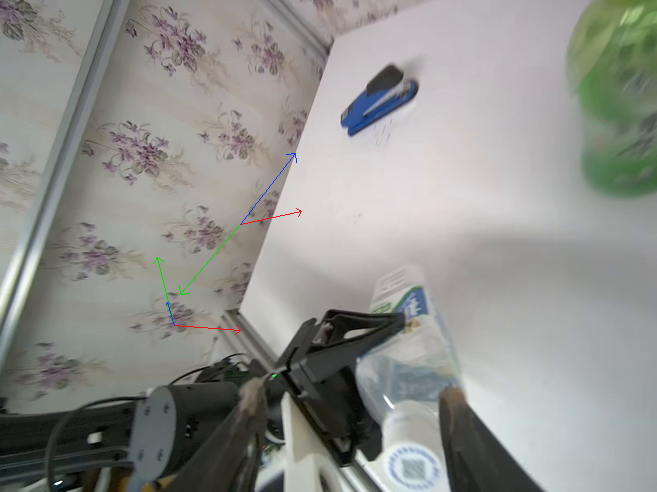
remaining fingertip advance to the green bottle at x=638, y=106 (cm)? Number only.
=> 11.7
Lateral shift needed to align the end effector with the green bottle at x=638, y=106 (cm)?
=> 16.8 to the right
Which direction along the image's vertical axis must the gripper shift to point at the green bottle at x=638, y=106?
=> up
